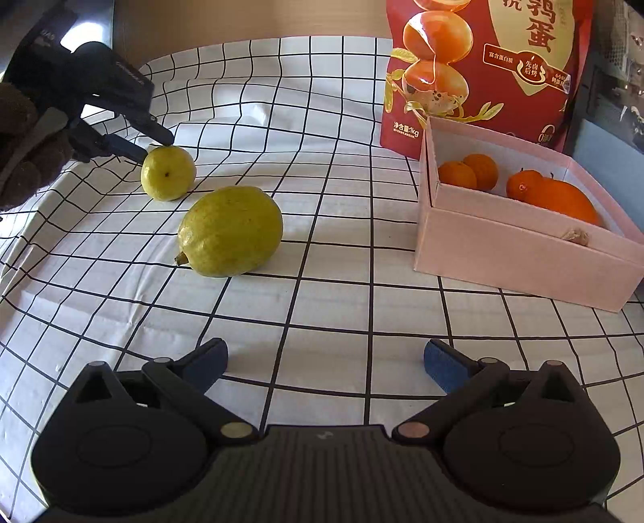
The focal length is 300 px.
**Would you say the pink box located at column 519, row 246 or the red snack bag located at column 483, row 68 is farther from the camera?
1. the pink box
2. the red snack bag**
2

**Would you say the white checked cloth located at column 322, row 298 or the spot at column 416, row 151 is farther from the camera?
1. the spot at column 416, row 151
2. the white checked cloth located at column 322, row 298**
1

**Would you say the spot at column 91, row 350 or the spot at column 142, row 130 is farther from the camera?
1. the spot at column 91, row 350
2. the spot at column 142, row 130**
2

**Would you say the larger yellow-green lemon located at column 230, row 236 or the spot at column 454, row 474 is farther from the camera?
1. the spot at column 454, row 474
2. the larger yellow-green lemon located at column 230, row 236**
2

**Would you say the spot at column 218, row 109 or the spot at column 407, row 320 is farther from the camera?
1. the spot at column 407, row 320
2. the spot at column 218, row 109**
2

